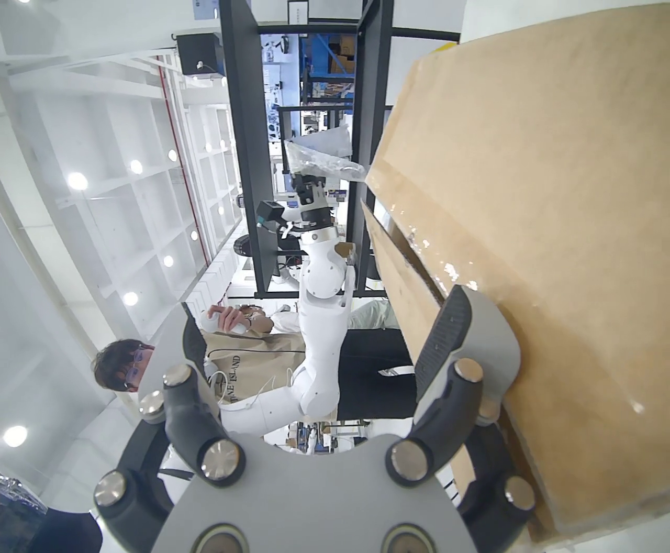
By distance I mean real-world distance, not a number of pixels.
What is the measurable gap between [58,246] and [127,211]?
4.510 ft

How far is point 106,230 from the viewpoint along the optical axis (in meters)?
3.277

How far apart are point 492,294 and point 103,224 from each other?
4.386 m

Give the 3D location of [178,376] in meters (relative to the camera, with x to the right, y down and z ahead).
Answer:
(-0.046, 0.031, 0.079)

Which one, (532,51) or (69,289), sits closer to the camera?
(532,51)

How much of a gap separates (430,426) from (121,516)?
0.078 m

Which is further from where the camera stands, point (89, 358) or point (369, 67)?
point (89, 358)

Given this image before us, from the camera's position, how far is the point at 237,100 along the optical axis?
22.86 inches

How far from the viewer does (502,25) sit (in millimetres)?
293

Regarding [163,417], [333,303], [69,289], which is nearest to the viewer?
[163,417]

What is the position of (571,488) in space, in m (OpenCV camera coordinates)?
(0.066, 0.055, 0.060)

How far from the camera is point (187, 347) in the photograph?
3.64 inches

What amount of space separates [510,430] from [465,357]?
1.16 inches

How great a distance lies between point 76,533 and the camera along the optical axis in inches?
13.22

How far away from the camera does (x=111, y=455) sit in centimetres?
255.0

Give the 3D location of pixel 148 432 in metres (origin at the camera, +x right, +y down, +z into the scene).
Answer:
(-0.052, 0.045, 0.073)

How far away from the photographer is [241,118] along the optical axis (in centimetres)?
59.9

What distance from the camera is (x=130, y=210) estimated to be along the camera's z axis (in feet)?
12.065

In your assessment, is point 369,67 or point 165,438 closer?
point 165,438

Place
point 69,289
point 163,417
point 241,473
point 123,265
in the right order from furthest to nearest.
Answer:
point 123,265
point 69,289
point 163,417
point 241,473

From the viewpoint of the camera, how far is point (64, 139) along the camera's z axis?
2689mm

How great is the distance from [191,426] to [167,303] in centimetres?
510.7

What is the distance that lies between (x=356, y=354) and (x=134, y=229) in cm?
431.1
